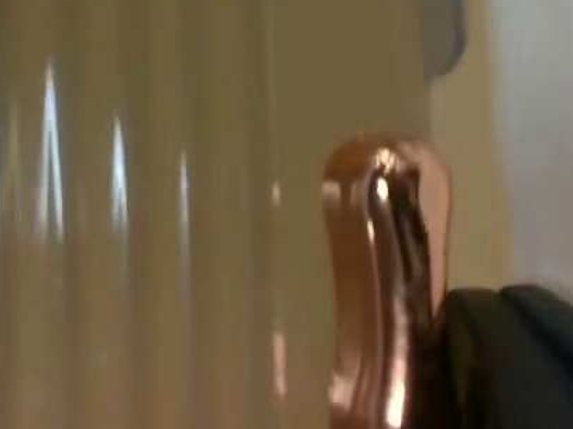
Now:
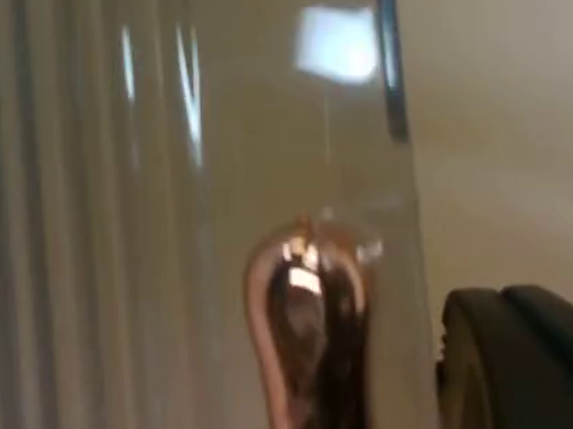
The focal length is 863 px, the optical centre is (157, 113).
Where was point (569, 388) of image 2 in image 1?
on the gripper
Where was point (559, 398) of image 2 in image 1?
on the gripper
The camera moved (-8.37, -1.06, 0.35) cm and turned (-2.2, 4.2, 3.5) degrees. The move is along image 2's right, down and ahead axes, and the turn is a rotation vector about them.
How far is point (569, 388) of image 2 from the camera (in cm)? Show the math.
In image 1: it moves with the camera, so can't triangulate
Depth ≈ 9.1 cm
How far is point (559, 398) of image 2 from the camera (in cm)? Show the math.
In image 1: it moves with the camera, so can't triangulate
Depth ≈ 8.9 cm
